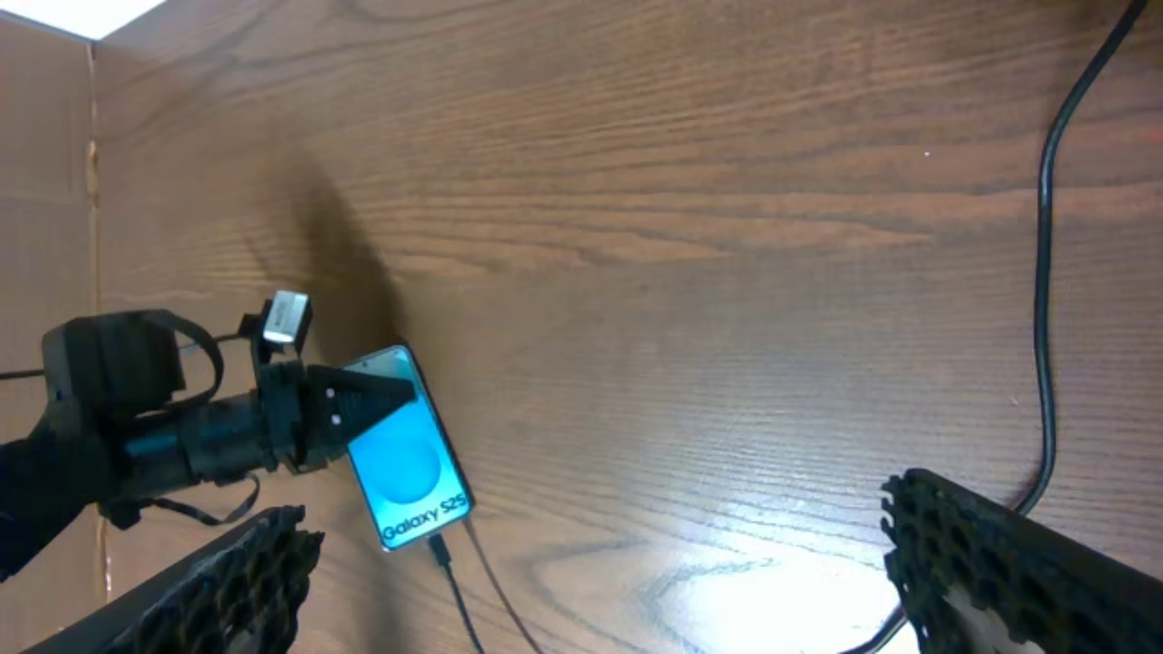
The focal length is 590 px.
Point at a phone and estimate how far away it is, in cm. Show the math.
Pixel: (406, 464)
Opposite edges: (352, 464), (441, 428)
Size in pixels = sqrt((441 - 352)^2 + (464 - 428)^2) = 96 px
Actual size ≈ 7.1 cm
Distance from the camera = focal length * actual size / size in pixels = 590 * 7.1 / 96 = 43.6 cm
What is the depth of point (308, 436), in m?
0.41
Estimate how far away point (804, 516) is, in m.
0.33
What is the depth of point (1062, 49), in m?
0.27
